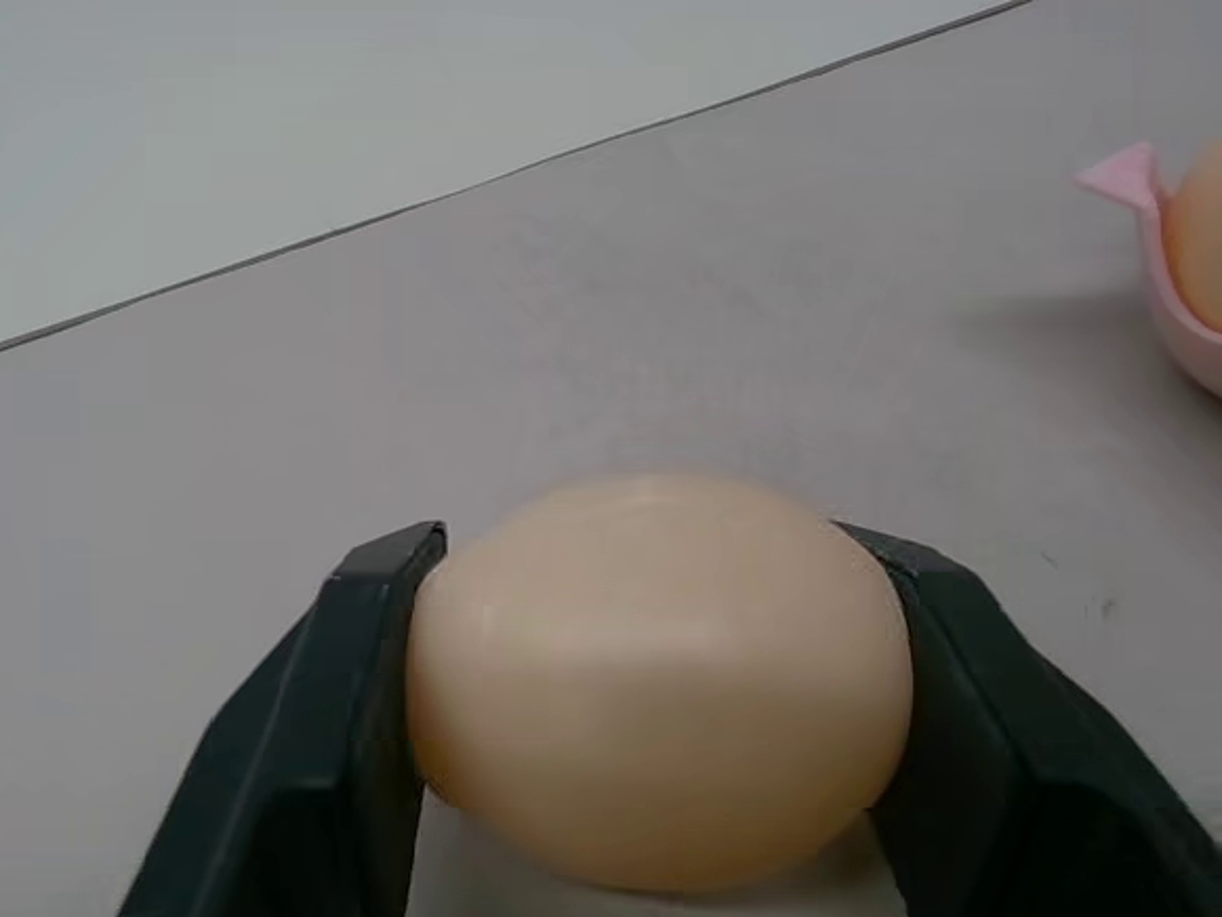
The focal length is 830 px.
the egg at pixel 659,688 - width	4.5 cm
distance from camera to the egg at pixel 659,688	6.8 cm
